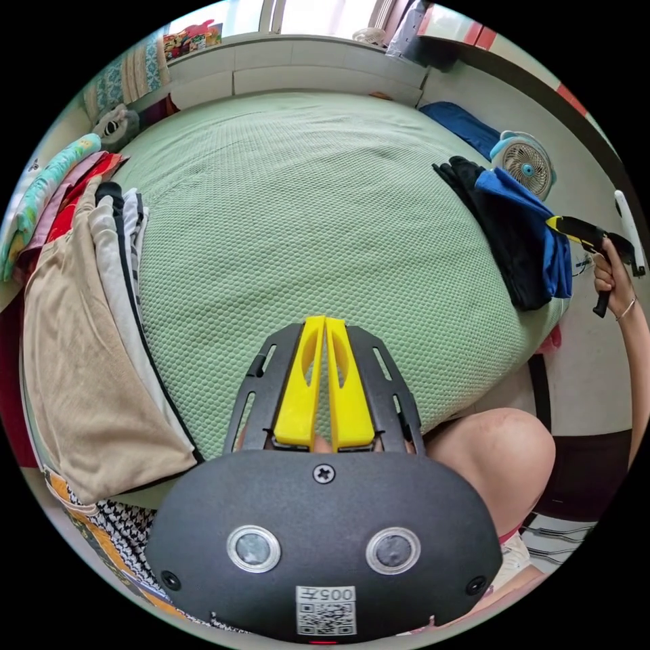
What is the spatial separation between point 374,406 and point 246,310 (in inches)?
6.54

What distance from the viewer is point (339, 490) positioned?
0.138ft

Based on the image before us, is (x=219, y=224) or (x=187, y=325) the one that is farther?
(x=219, y=224)

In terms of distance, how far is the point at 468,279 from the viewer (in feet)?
0.80

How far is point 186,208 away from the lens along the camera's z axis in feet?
0.66

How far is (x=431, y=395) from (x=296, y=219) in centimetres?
27.8

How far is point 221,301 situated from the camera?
186mm

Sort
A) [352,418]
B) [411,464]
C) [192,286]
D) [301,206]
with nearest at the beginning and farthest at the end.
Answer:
[411,464], [352,418], [192,286], [301,206]

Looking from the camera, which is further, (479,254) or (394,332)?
(479,254)

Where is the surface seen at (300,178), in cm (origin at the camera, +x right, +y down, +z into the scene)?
(-4.3, -24.3, 24.4)

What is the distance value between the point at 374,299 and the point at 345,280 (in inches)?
1.56

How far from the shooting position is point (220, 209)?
209mm

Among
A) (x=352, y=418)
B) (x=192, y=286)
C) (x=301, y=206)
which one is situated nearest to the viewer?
(x=352, y=418)

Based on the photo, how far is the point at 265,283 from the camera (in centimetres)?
19.8

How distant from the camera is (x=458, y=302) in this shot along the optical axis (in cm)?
22.8

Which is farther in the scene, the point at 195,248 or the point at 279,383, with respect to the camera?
the point at 195,248

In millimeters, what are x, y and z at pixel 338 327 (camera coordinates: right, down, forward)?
(7, -2, 114)

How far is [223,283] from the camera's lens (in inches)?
7.50

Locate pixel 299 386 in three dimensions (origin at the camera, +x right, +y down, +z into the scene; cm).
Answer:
(-1.2, 2.4, 7.9)

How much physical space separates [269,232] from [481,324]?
319mm

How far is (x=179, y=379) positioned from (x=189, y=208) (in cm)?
24.0

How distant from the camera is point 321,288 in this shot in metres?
0.20

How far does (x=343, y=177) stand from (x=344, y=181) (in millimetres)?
11
